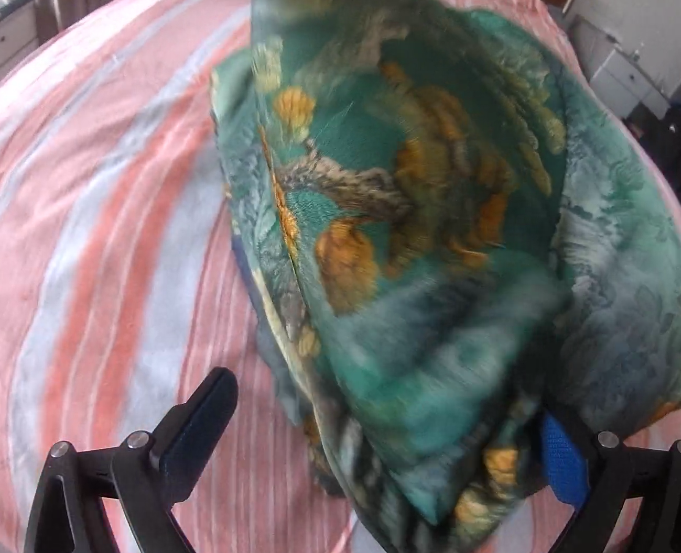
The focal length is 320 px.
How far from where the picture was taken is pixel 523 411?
0.08 m

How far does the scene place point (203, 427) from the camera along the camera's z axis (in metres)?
0.08

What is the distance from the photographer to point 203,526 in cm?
9.7

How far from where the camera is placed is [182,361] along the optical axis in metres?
0.13

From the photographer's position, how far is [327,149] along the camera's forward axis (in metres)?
0.08

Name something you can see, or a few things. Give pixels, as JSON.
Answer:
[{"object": "folded green garment", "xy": [424, 225]}]

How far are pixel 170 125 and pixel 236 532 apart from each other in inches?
10.12

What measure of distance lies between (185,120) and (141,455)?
23.0 centimetres

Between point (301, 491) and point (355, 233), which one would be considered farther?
point (301, 491)

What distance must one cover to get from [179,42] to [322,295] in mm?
389

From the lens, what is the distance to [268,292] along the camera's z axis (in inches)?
4.40

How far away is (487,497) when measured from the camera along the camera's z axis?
2.70 inches

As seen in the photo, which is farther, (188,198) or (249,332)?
(188,198)

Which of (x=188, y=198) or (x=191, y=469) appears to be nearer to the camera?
(x=191, y=469)

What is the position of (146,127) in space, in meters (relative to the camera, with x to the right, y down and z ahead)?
(-0.152, -0.113, 0.196)

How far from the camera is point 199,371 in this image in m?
0.13

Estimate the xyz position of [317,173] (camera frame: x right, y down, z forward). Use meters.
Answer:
(-0.006, -0.026, 0.078)

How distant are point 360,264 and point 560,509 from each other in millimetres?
167
